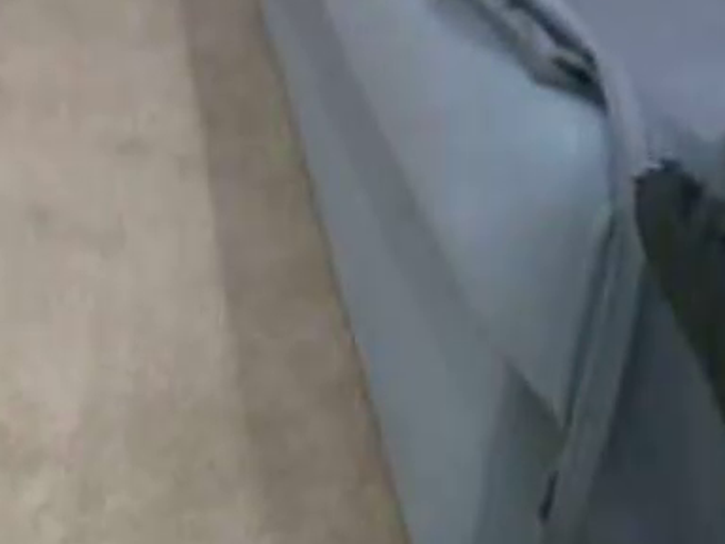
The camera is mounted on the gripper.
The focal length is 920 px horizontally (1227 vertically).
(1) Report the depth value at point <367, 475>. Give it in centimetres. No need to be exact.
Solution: 76
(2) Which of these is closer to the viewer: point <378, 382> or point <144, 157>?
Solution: point <378, 382>
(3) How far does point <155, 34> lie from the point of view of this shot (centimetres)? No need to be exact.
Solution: 134
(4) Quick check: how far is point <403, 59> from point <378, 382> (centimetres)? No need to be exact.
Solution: 22
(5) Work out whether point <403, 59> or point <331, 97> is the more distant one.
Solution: point <331, 97>
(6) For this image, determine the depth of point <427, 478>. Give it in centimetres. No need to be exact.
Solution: 67
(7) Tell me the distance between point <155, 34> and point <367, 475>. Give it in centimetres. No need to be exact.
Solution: 77
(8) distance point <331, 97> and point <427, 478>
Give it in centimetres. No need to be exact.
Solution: 35
